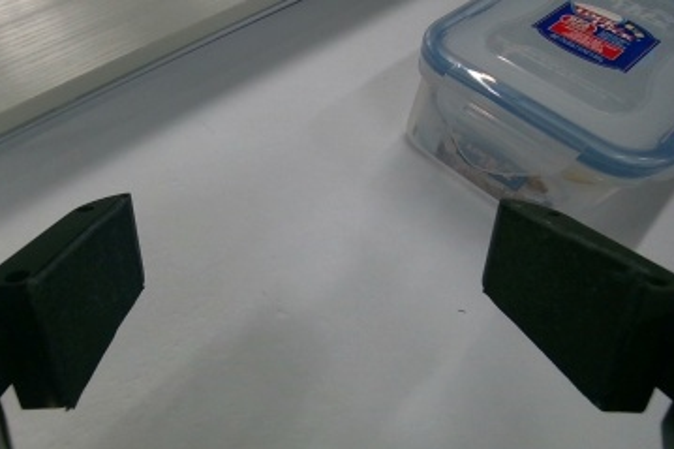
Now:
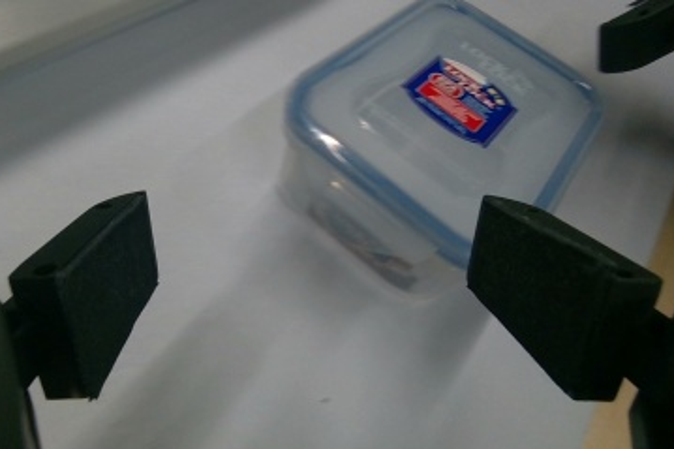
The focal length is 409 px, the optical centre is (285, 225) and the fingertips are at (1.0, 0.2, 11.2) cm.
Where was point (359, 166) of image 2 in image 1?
[497, 87]
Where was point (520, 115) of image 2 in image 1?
[664, 45]
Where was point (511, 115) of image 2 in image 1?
[653, 45]
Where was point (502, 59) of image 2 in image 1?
[639, 0]
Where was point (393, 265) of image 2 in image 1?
[526, 192]
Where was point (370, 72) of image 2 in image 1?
[501, 16]
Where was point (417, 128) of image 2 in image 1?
[552, 58]
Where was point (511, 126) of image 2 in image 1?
[654, 55]
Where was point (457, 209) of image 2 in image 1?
[602, 122]
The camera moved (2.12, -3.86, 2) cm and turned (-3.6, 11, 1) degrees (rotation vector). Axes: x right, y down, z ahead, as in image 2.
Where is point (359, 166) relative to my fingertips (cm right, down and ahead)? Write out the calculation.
In image 1: (497, 87)
Lens distortion: small
With the camera's turn undone = (497, 87) rotated by (3.6, -11, -1) degrees = (406, 66)
Disparity in y = 66 - 166 = -100 px
Pixels from centre = 66 - 225 = -159 px
Depth = (focal length * move down - pixels from centre * move ahead) / disparity = (409 * (-3.86) - (-159) * 2) / (-100) = (-1578.74 - (-318)) / (-100) = -1260.74 / (-100) = 12.6 cm
Right of the camera = (x - centre x) * depth / focal length = (359 - 285) * 12.6 / 409 = 2.3 cm
Down from the camera = (y - centre y) * depth / focal length = (166 - 225) * 12.6 / 409 = -1.8 cm
From the fingertips = (right, down, depth) - fingertips = (2.3, -1.8, 12.6) - (1.0, 0.2, 11.2) = (1.3, -2.0, 1.4) cm
Between the fingers? no
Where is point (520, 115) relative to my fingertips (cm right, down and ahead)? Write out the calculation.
In image 1: (664, 45)
Lens distortion: small
With the camera's turn undone = (664, 45) rotated by (3.6, -11, -1) degrees = (544, 36)
Disparity in y = 36 - 115 = -79 px
Pixels from centre = 36 - 225 = -189 px
Depth = (focal length * move down - pixels from centre * move ahead) / disparity = (409 * (-3.86) - (-189) * 2) / (-79) = (-1578.74 - (-378)) / (-79) = -1200.74 / (-79) = 15.2 cm
Right of the camera = (x - centre x) * depth / focal length = (520 - 285) * 15.2 / 409 = 8.7 cm
Down from the camera = (y - centre y) * depth / focal length = (115 - 225) * 15.2 / 409 = -4.1 cm
From the fingertips = (right, down, depth) - fingertips = (8.7, -4.1, 15.2) - (1.0, 0.2, 11.2) = (7.7, -4.3, 4.0) cm
Between the fingers? no
